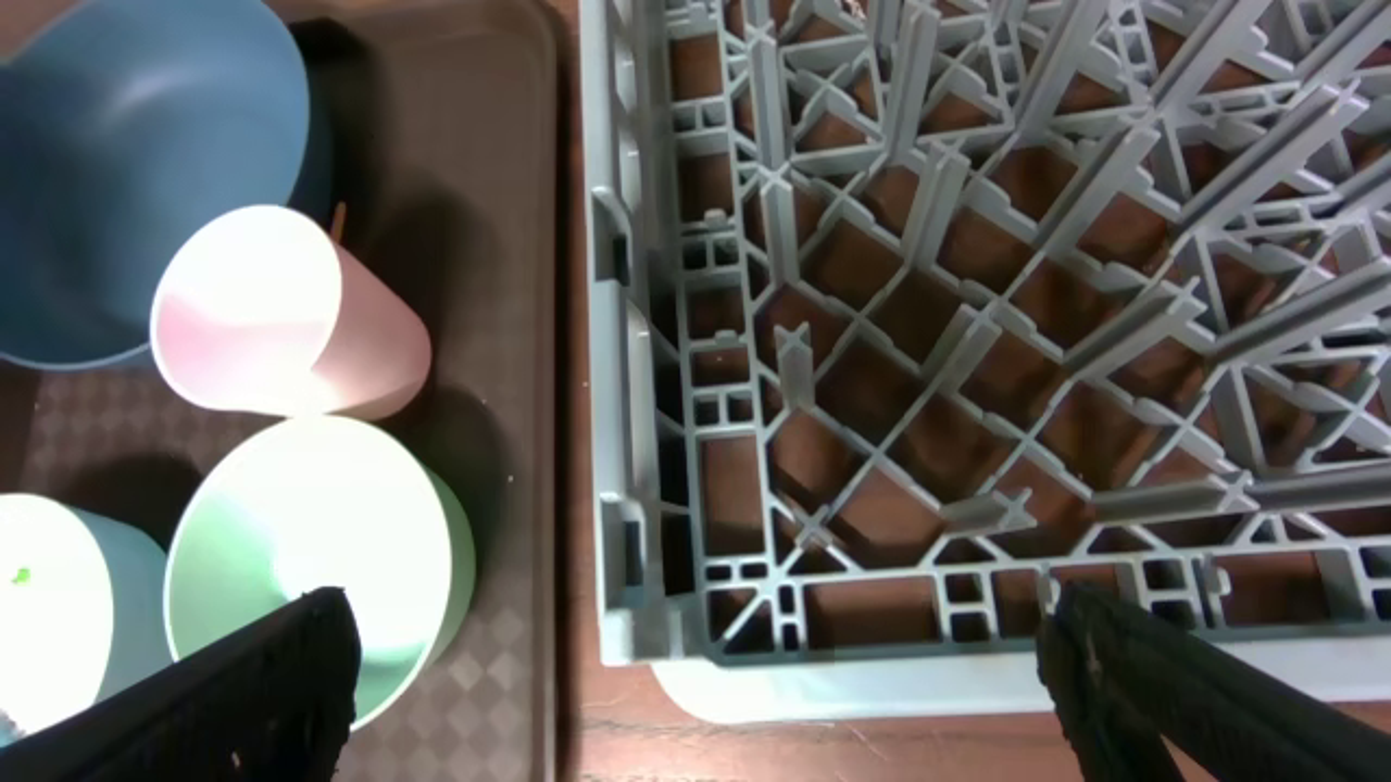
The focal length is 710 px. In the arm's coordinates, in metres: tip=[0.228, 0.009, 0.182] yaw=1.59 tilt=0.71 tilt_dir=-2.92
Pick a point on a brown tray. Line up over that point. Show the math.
Brown tray: at (533, 437)
Where the gripper would land: (774, 603)
Gap right in the image ≈ -0.104 m
Gap up in the image ≈ 0.068 m
Image right, in the arm's axes = (cos(yaw), sin(yaw)) = (cos(1.59), sin(1.59)) = (-0.019, 1.000)
Image up, in the arm's axes = (-sin(yaw), cos(yaw)) = (-1.000, -0.019)
Move = gap right * image right + gap up * image up = -0.104 * (-0.019, 1.000) + 0.068 * (-1.000, -0.019) = (-0.066, -0.105) m
Target = tip + move = (0.228, 0.009) + (-0.066, -0.105) = (0.162, -0.096) m
Length of the move = sqrt((-0.066)^2 + (-0.105)^2) = 0.124 m
Lined up before the move (within 0.02 m)? 0.124 >= 0.02, so no
